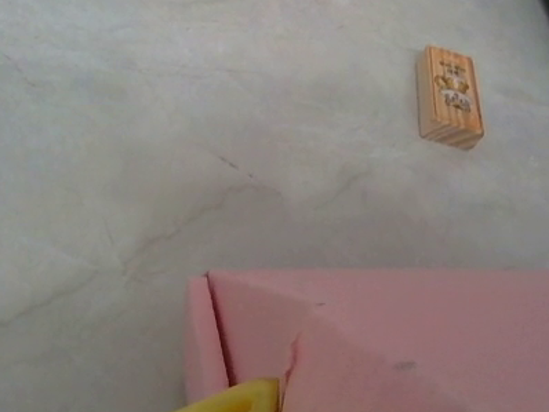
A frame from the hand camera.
Roughly how far is pixel x=305, y=42 from pixel x=98, y=75 in the actual scene, in cm? Leave out the unit.
Answer: 11.5
I want to know how far pixel x=149, y=201 is from the camera. [cm] Leave out the unit.
Answer: 21.8
Does pixel x=203, y=117 fall at a range of less than 10 cm from the camera? (Y/N)
Answer: N.
